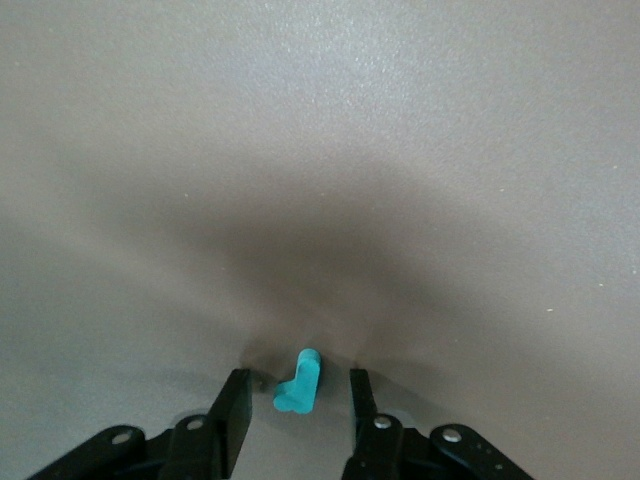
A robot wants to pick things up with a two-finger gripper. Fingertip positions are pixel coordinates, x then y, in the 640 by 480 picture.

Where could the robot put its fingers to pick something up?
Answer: [[300, 434], [306, 316]]

